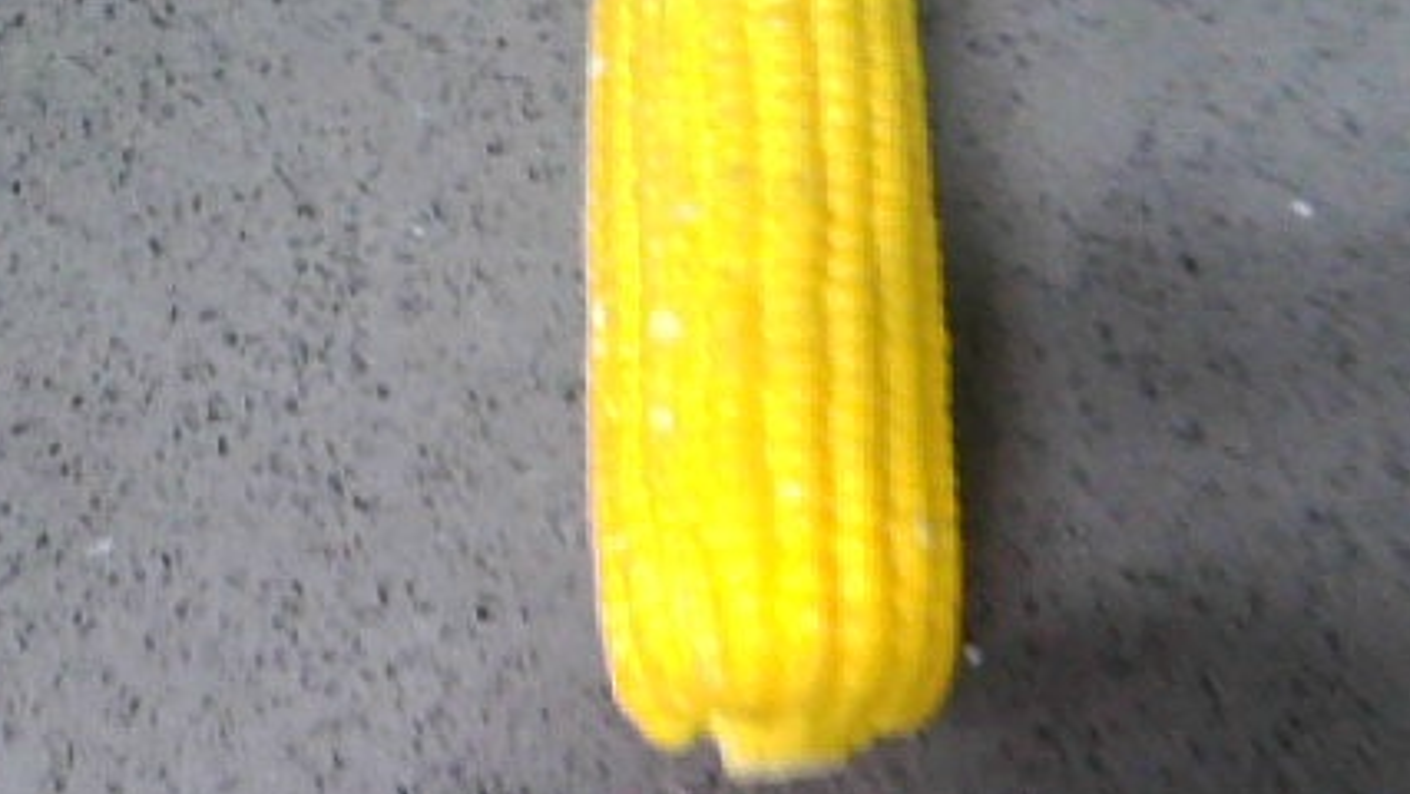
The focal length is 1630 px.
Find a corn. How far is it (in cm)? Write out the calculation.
Position in the image: (766, 315)
Endpoints: (591, 307), (942, 302)
Apparent span = √((942 - 591)² + (307 - 302)²) = 351 px
Actual span ≈ 4.8 cm
Depth = focal length × actual span / apparent span = 1630 × 4.8 / 351 = 22.3 cm
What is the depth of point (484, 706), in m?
0.252
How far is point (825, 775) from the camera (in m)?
0.248
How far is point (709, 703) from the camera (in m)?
0.213
